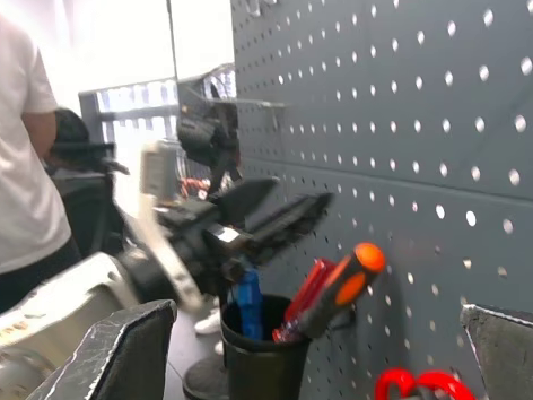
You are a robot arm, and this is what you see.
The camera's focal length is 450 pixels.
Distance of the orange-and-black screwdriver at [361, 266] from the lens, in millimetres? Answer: About 309 mm
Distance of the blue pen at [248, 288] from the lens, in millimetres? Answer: About 357 mm
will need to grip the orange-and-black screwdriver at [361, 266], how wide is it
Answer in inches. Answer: About 1.0 in
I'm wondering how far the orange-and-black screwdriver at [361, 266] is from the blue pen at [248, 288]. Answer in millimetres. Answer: About 97 mm
